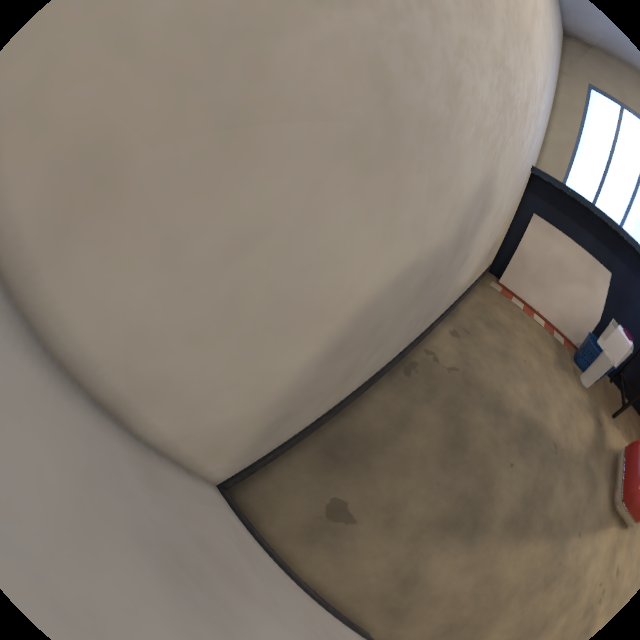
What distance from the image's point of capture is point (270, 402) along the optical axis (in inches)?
19.04

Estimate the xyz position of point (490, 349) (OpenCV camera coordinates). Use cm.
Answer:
(101.5, 17.6, 125.6)

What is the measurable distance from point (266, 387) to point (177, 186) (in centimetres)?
36.0

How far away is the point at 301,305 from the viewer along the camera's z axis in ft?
1.167

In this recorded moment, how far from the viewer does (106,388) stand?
0.196m

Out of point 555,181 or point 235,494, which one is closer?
point 235,494

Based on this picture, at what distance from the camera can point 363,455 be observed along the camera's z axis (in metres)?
0.809

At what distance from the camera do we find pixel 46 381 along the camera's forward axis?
10.9 cm

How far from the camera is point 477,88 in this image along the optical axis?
0.912 feet

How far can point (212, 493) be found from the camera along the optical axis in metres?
0.489

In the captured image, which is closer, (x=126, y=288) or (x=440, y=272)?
(x=126, y=288)

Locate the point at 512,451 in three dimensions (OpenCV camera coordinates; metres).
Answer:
(0.885, 0.605, 0.807)

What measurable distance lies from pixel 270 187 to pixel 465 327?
1499mm

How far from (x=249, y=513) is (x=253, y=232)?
82.1cm

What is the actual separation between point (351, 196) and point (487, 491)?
3.709 feet

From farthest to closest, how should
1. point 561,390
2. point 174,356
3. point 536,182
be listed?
point 536,182
point 561,390
point 174,356

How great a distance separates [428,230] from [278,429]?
0.614m

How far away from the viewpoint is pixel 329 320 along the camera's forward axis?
0.439 meters

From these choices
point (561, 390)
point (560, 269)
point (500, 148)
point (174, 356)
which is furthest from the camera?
point (560, 269)

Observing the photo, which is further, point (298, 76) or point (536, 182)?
point (536, 182)

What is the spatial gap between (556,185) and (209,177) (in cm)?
222.9

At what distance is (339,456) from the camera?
31.52 inches

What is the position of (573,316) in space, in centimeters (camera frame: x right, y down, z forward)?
(211.3, -2.9, 133.8)
